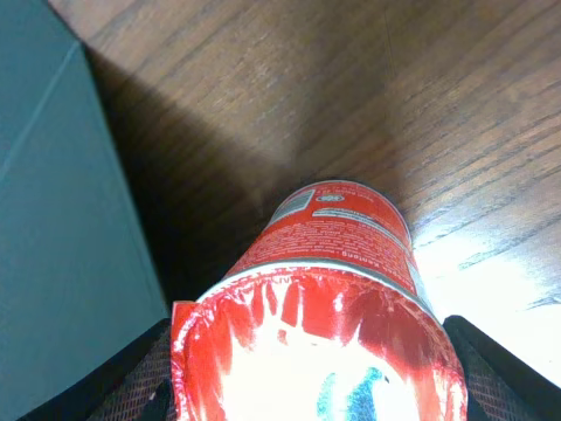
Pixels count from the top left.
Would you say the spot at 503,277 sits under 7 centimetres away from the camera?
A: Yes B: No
B: No
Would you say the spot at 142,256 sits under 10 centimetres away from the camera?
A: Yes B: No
B: No
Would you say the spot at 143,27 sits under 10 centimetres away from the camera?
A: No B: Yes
A: No
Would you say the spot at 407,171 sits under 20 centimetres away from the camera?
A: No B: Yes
B: Yes
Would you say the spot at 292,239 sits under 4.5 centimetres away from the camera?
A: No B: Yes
A: No
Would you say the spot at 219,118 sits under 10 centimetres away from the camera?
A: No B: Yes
A: No
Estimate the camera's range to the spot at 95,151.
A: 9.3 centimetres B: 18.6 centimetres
B: 18.6 centimetres
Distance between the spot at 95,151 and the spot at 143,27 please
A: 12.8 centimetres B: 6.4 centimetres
B: 6.4 centimetres
